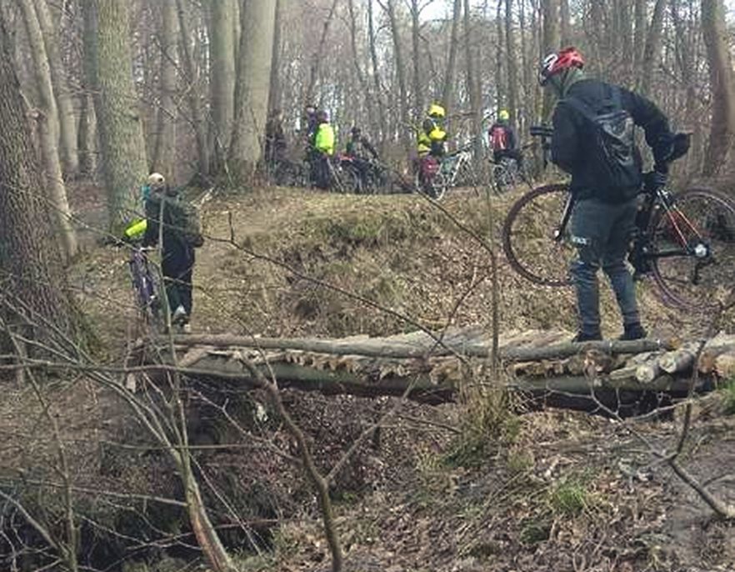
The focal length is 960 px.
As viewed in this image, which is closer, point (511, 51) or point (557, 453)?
point (557, 453)

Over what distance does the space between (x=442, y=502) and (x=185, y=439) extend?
1.50 meters

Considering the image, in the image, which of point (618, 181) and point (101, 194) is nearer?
point (618, 181)

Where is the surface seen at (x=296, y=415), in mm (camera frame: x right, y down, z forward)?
(-659, 1199, 8836)

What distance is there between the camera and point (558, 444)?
207 inches

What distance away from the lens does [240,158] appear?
1538 centimetres

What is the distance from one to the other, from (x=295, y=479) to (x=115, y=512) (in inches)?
61.7

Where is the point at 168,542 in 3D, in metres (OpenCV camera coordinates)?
(-1.50, 1.93, 7.19)

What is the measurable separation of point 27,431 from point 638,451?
17.9 ft

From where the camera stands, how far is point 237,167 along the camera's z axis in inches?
601

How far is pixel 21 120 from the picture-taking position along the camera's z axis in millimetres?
10273

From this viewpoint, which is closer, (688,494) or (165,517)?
(688,494)

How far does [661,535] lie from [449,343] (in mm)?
2766

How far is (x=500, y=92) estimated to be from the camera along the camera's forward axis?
30062 millimetres

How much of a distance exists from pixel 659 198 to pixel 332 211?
25.1 feet

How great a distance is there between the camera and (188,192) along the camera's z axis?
1588 cm

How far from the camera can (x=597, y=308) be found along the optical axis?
612 centimetres

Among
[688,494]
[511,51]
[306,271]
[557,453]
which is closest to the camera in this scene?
[688,494]

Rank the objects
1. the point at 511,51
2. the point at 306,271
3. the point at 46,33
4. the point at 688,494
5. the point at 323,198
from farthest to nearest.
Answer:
the point at 511,51, the point at 46,33, the point at 323,198, the point at 306,271, the point at 688,494

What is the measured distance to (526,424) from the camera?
5.73m

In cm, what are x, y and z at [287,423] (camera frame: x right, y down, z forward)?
(-25, 43, 300)

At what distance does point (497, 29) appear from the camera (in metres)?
31.2

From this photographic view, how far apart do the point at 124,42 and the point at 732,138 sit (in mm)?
9143
